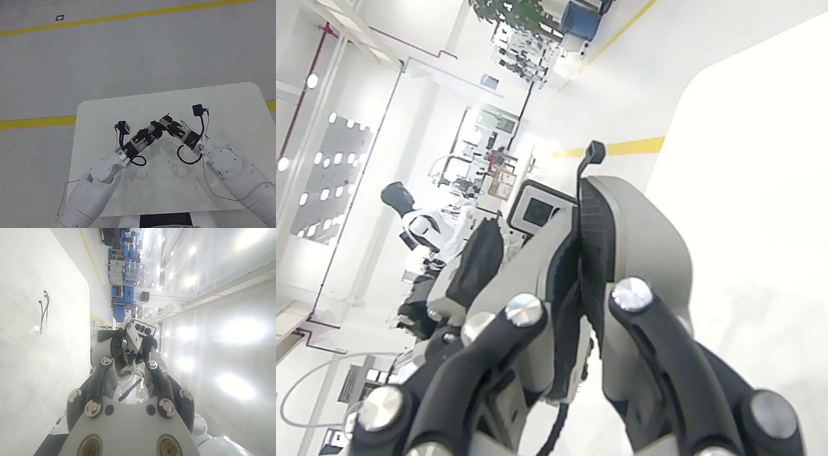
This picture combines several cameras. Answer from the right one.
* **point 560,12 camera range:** 496.1 cm.
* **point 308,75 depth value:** 610.0 cm.
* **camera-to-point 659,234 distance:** 10.2 cm.
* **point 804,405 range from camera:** 26.0 cm.
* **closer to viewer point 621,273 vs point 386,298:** Point 621,273.
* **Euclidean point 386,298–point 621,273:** 716.0 cm.
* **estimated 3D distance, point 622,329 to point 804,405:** 25.4 cm.
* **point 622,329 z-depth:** 8.4 cm.
